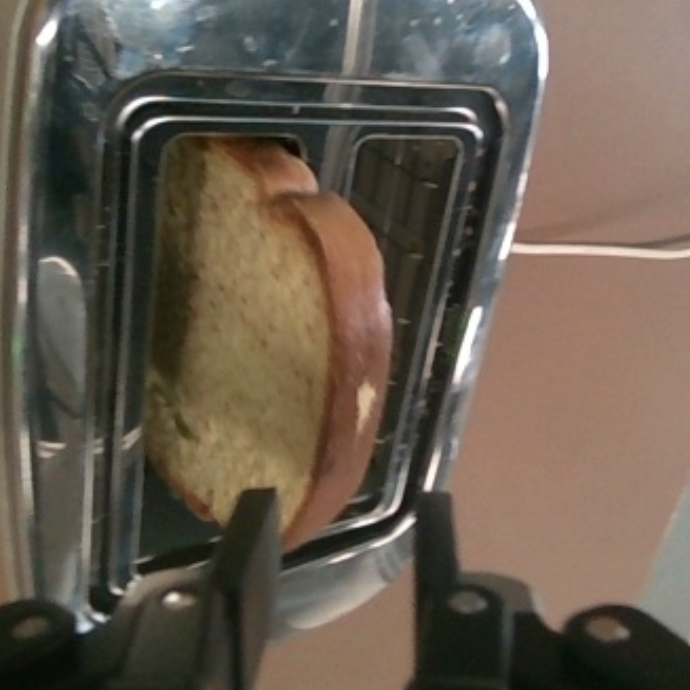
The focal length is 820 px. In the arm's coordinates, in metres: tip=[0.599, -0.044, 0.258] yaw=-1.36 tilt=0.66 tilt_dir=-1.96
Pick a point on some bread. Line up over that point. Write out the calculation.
Bread: pixel (271, 315)
Going straight down, the gripper lands at: (214, 365)
Error right in the picture ≈ 0.011 m
Error up in the picture ≈ 0.020 m
Picture right, in the arm's axes = (cos(yaw), sin(yaw)) = (cos(-1.36), sin(-1.36)) = (0.209, -0.978)
Picture up, in the arm's axes = (-sin(yaw), cos(yaw)) = (0.978, 0.209)
Move = error right × picture right + error up × picture up = 0.011 × (0.209, -0.978) + 0.020 × (0.978, 0.209) = (0.022, -0.007) m
New position = tip + move = (0.599, -0.044) + (0.022, -0.007) = (0.621, -0.051) m
Distance to move = √(0.022² + (-0.007)²) = 0.023 m
Lined up before the move (within 0.02 m)? 0.023 ≥ 0.02, so no
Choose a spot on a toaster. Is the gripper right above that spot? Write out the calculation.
Toaster: pixel (127, 7)
Going straight down, the gripper lands at: (214, 365)
Error right in the picture ≈ -0.006 m
Error up in the picture ≈ 0.093 m
Picture right, in the arm's axes = (cos(yaw), sin(yaw)) = (cos(-1.36), sin(-1.36)) = (0.209, -0.978)
Picture up, in the arm's axes = (-sin(yaw), cos(yaw)) = (0.978, 0.209)
Move = error right × picture right + error up × picture up = -0.006 × (0.209, -0.978) + 0.093 × (0.978, 0.209) = (0.090, 0.025) m
New position = tip + move = (0.599, -0.044) + (0.090, 0.025) = (0.689, -0.019) m
Distance to move = √(0.090² + 0.025²) = 0.093 m
Lined up (within 0.02 m)? 0.093 ≥ 0.02, so no
